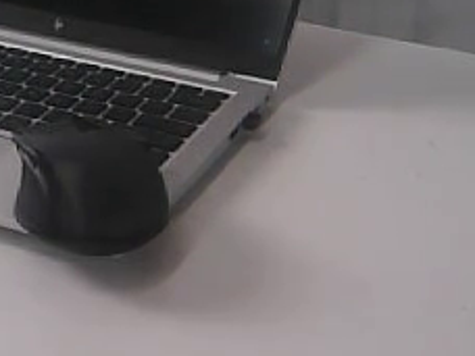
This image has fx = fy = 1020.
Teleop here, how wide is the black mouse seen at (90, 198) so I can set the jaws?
Around 6.5 centimetres.

